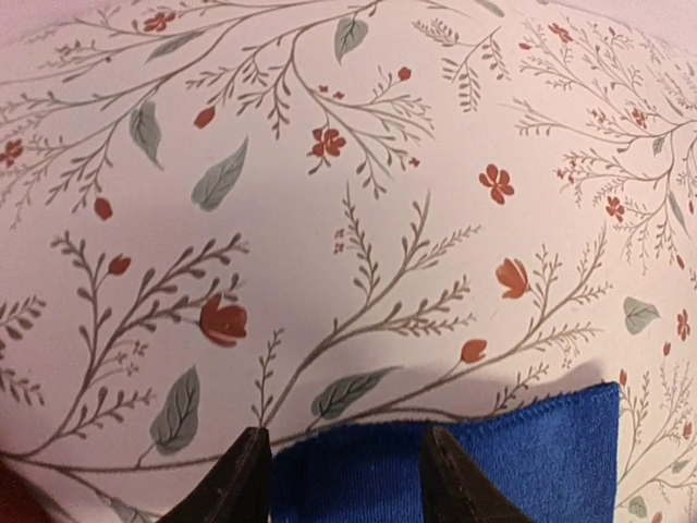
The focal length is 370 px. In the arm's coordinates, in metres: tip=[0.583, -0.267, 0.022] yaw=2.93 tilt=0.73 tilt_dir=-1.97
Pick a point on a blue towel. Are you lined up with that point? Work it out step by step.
Blue towel: pixel (548, 452)
Where the gripper would land, going straight down: (338, 433)
Offset right in the image ≈ 0.079 m
Offset up in the image ≈ -0.017 m
Image right, in the arm's axes = (cos(yaw), sin(yaw)) = (cos(2.93), sin(2.93)) = (-0.978, 0.210)
Image up, in the arm's axes = (-sin(yaw), cos(yaw)) = (-0.210, -0.978)
Move = offset right × image right + offset up × image up = 0.079 × (-0.978, 0.210) + (-0.017) × (-0.210, -0.978) = (-0.074, 0.033) m
Goal = tip + move = (0.583, -0.267) + (-0.074, 0.033) = (0.509, -0.234) m
Distance to move = √((-0.074)² + 0.033²) = 0.081 m
Lined up (within 0.02 m)? 0.081 ≥ 0.02, so no
